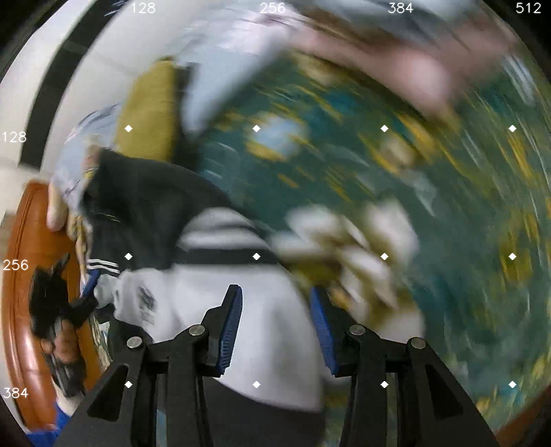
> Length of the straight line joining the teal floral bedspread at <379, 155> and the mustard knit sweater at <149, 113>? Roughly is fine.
About 35 centimeters
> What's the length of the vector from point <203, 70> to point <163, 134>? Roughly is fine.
About 17 centimeters
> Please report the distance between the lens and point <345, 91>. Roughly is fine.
About 18 centimeters
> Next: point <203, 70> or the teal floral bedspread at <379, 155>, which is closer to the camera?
The teal floral bedspread at <379, 155>
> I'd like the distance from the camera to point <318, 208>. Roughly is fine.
About 18 centimeters
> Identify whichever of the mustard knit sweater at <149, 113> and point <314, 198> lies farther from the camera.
The mustard knit sweater at <149, 113>
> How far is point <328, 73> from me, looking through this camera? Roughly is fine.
About 19 centimeters
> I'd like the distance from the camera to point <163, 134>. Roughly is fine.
About 24 centimeters
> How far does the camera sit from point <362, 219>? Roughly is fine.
About 16 centimeters
